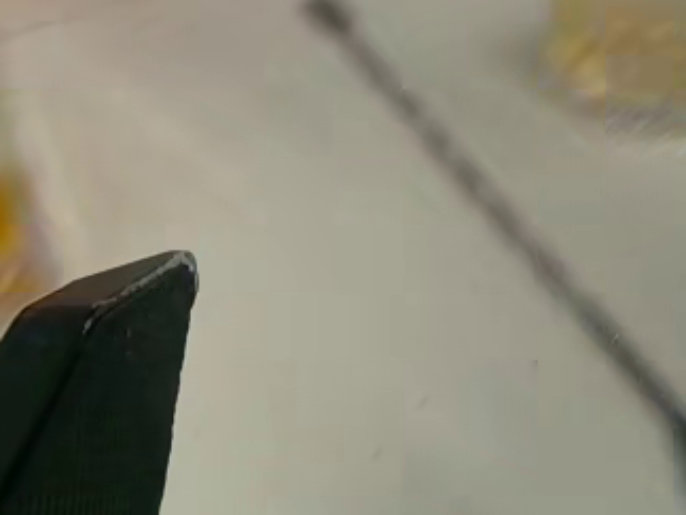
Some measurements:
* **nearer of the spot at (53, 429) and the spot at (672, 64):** the spot at (53, 429)
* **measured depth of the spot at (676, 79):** 26.1 centimetres
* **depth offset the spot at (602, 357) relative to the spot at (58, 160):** -6.6 centimetres
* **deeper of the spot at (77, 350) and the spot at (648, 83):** the spot at (648, 83)
